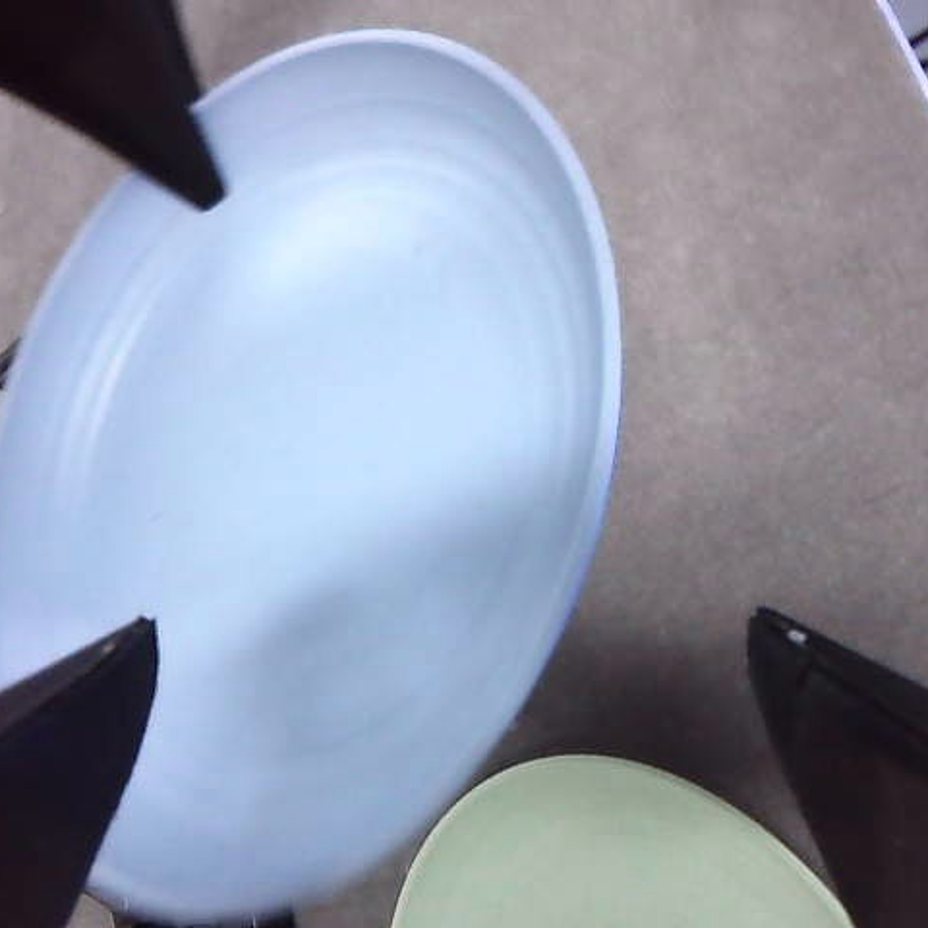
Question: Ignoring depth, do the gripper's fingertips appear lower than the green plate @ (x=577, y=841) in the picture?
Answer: No

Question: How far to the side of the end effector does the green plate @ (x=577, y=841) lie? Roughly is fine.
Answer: Right by 45 mm

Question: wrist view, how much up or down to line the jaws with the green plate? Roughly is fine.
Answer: Down by 176 mm

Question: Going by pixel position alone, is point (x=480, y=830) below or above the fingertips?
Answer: Below

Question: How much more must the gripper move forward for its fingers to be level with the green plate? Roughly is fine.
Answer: About 145 mm

